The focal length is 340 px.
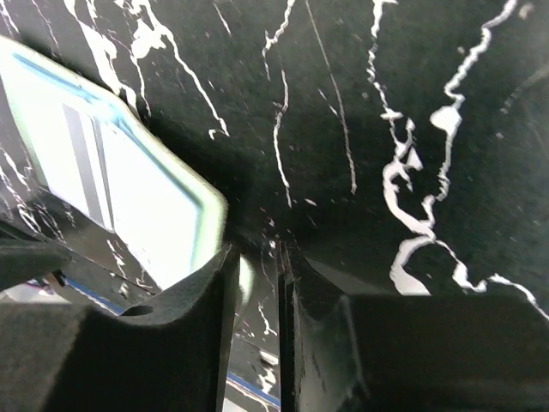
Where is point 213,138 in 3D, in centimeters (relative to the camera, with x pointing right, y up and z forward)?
(-2.6, 2.9, 14.1)

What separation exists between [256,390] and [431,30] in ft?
0.927

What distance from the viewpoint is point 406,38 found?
0.087 meters

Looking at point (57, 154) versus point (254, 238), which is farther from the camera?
point (57, 154)

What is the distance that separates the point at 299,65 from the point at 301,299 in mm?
71

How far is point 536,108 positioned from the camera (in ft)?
0.266

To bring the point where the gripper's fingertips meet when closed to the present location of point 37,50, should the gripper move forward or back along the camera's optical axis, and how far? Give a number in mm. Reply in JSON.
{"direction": "forward", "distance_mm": 19}

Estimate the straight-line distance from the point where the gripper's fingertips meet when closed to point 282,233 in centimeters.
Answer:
1.3

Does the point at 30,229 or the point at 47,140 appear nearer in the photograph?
the point at 47,140

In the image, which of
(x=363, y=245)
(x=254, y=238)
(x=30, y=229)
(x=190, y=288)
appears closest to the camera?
(x=190, y=288)

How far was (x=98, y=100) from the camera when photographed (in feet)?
0.510

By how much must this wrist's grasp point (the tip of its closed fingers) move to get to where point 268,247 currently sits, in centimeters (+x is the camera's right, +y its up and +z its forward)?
(0.5, -0.2, 1.4)

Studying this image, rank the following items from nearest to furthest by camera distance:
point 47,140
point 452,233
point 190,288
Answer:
point 190,288
point 452,233
point 47,140

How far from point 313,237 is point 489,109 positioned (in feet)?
0.261

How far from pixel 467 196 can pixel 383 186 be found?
2.5 centimetres

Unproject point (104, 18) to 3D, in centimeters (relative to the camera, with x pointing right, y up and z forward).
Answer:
(-6.9, 7.7, 13.4)

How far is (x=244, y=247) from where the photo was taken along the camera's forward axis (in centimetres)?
17.3

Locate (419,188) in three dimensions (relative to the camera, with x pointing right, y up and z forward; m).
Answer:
(0.046, 0.007, 0.108)

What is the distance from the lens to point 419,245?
0.392 feet

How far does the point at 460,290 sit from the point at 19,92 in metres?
0.231

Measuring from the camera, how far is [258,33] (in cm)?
10.6

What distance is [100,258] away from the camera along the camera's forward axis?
0.288 metres

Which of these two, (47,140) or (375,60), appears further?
(47,140)

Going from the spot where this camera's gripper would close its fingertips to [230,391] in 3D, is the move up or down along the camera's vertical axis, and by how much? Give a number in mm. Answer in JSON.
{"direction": "down", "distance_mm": 151}

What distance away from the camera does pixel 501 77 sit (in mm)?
81

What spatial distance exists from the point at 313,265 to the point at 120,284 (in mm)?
225

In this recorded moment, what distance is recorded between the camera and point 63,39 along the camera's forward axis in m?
0.154
